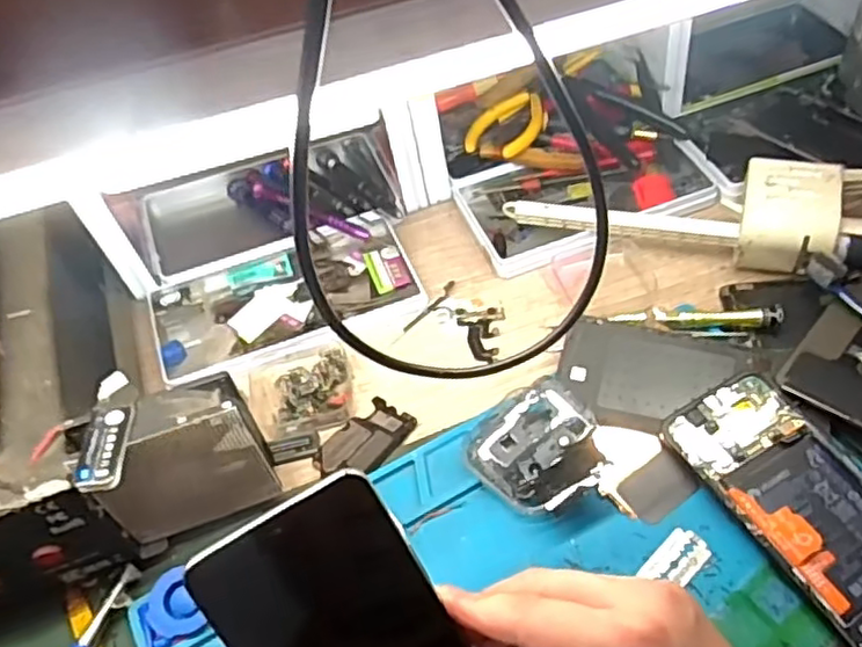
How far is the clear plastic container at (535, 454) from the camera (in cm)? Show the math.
Edges: (491, 487), (590, 415)
True size: about 6.9 cm
Size in the image = sqrt((590 - 491)^2 + (487 - 415)^2) = 122 px
Focal length: about 730 px
Distance from the camera = focal length * true size / size in the image = 730 * 6.9 / 122 = 41.3 cm
